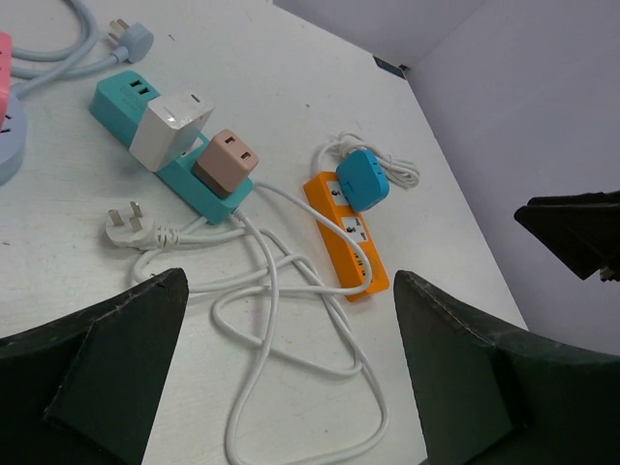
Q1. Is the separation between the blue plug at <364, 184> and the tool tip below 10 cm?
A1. No

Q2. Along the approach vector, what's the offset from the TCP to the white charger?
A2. 15.9 cm or so.

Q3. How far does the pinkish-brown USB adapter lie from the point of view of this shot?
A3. Depth: 31.4 cm.

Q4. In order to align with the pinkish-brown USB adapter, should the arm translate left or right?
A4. left

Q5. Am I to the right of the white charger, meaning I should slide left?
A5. Yes

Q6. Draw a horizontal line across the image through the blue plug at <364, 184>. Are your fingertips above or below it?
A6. The fingertips appear below the blue plug at <364, 184> in the image.

